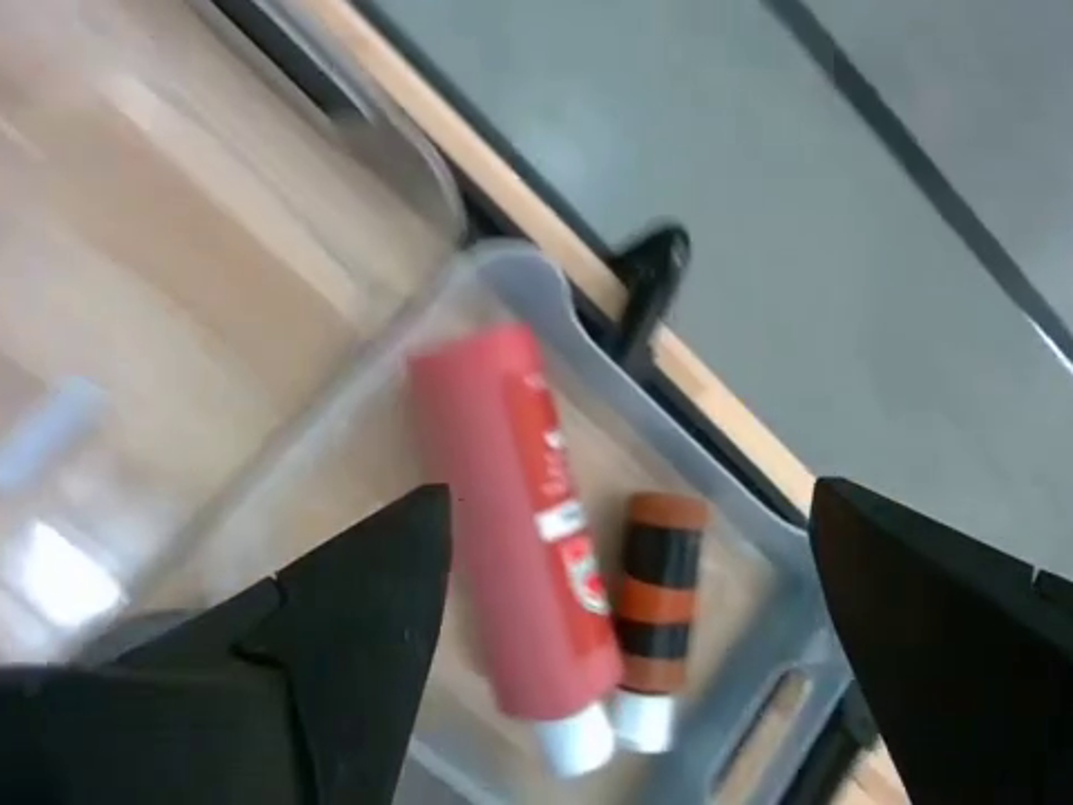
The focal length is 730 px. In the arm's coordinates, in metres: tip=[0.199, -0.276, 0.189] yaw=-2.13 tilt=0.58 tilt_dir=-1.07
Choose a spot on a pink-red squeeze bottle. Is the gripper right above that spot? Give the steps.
Pink-red squeeze bottle: at (490, 434)
Going straight down, the gripper lands at: (476, 507)
Offset right in the image ≈ 0.003 m
Offset up in the image ≈ 0.025 m
Image right, in the arm's axes = (cos(yaw), sin(yaw)) = (cos(-2.13), sin(-2.13)) = (-0.531, -0.848)
Image up, in the arm's axes = (-sin(yaw), cos(yaw)) = (0.848, -0.531)
Move = offset right × image right + offset up × image up = 0.003 × (-0.531, -0.848) + 0.025 × (0.848, -0.531) = (0.020, -0.016) m
New position = tip + move = (0.199, -0.276) + (0.020, -0.016) = (0.219, -0.292) m
Length of the move = √(0.020² + (-0.016)²) = 0.026 m
Lined up (within 0.02 m)? 0.026 ≥ 0.02, so no
